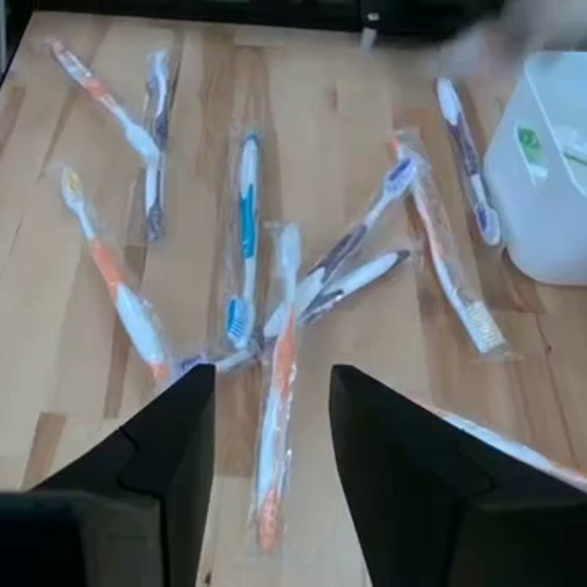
- Going 60 centimeters along the direction the fingers point: short of the toothbrush seen at (486, 217) still? Answer yes or no.
= No.
- In the left-right direction, how far is the toothbrush seen at (486, 217) from the fingers, in cm? Just the number. Count right as positive.
= +17.1
